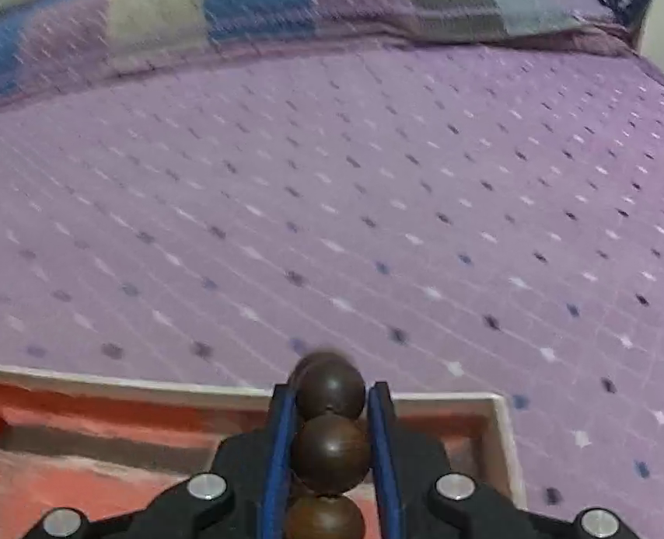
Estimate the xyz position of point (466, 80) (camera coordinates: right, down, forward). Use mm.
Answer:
(175, -247, 575)

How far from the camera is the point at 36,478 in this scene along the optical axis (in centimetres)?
18.6

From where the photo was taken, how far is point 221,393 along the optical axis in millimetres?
194

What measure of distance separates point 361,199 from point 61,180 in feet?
0.97

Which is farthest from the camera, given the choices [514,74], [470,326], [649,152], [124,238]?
[514,74]

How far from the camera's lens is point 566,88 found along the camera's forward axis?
57.6 cm

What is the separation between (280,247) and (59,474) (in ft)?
0.65

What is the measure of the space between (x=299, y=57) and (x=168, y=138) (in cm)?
29.2

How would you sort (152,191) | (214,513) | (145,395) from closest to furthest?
(214,513) → (145,395) → (152,191)

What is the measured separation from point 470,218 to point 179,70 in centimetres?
52.2

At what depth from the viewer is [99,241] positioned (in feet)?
1.09

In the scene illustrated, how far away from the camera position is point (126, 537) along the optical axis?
64 millimetres

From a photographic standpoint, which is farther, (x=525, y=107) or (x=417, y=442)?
(x=525, y=107)

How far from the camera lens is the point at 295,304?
0.28 metres

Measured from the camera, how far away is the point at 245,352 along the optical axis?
25.1 centimetres

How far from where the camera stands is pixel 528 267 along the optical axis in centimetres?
29.4

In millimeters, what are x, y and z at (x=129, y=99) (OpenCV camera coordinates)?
(-271, -229, 575)

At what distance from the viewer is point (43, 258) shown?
31.7cm

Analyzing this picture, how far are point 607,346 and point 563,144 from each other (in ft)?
0.88

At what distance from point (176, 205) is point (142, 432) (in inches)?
8.08

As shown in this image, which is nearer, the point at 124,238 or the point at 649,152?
the point at 124,238

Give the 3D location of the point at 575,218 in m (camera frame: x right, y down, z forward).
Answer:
(0.188, -0.039, 0.335)

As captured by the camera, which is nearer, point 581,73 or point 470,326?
point 470,326
